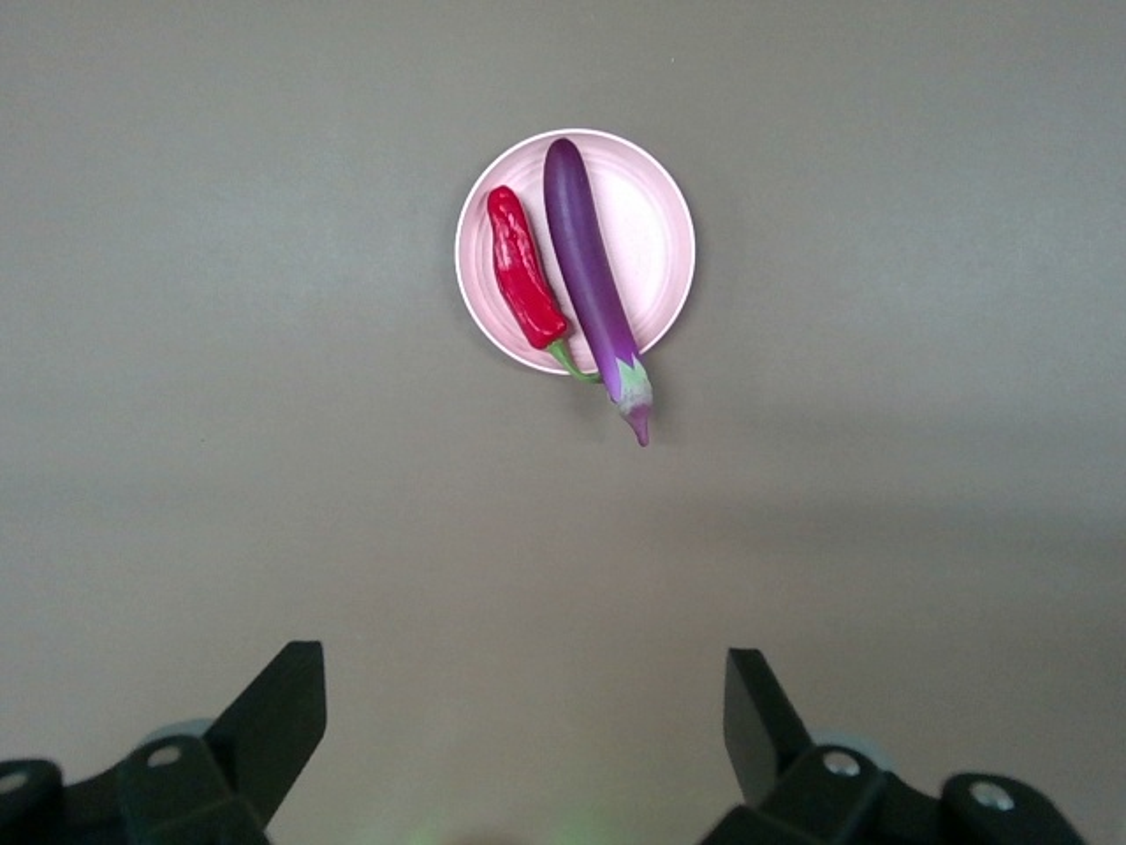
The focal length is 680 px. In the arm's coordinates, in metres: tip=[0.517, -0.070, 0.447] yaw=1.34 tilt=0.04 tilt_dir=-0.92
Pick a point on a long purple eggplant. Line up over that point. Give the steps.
Long purple eggplant: at (572, 215)
Going straight down, the gripper lands at: (570, 438)
Error right in the picture ~ 0.007 m
Error up in the picture ~ 0.184 m
Picture right, in the arm's axes = (cos(yaw), sin(yaw)) = (cos(1.34), sin(1.34)) = (0.229, 0.973)
Picture up, in the arm's axes = (-sin(yaw), cos(yaw)) = (-0.973, 0.229)
Move = error right * picture right + error up * picture up = 0.007 * (0.229, 0.973) + 0.184 * (-0.973, 0.229) = (-0.177, 0.049) m
New position = tip + move = (0.517, -0.070) + (-0.177, 0.049) = (0.340, -0.021) m
Distance to move = sqrt((-0.177)**2 + 0.049**2) = 0.184 m
Lined up before the move (within 0.02 m)? 0.184 >= 0.02, so no
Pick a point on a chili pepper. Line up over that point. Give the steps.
Chili pepper: at (546, 326)
Going straight down, the gripper lands at: (570, 438)
Error right in the picture ~ -0.017 m
Error up in the picture ~ 0.099 m
Picture right, in the arm's axes = (cos(yaw), sin(yaw)) = (cos(1.34), sin(1.34)) = (0.229, 0.973)
Picture up, in the arm's axes = (-sin(yaw), cos(yaw)) = (-0.973, 0.229)
Move = error right * picture right + error up * picture up = -0.017 * (0.229, 0.973) + 0.099 * (-0.973, 0.229) = (-0.100, 0.006) m
New position = tip + move = (0.517, -0.070) + (-0.100, 0.006) = (0.417, -0.064) m
Distance to move = sqrt((-0.100)**2 + 0.006**2) = 0.100 m
Lined up before the move (within 0.02 m)? 0.100 >= 0.02, so no
